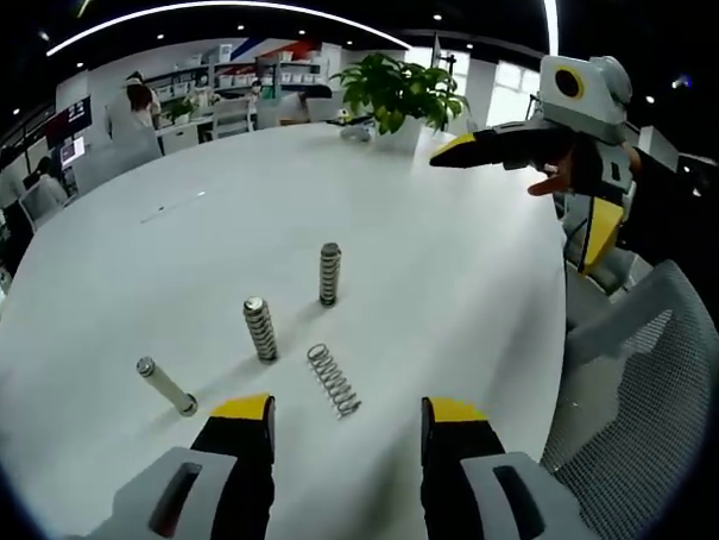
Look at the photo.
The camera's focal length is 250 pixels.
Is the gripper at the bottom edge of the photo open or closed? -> It is open.
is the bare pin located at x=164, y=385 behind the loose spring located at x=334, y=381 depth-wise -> No
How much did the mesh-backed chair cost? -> The photo doesn't show what the chair cost, so I can't tell.
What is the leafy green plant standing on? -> The leafy green plant is in a pot standing on the white table.
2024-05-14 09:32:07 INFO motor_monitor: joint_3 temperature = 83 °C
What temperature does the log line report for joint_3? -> The log line reports 83 °C for joint_3.
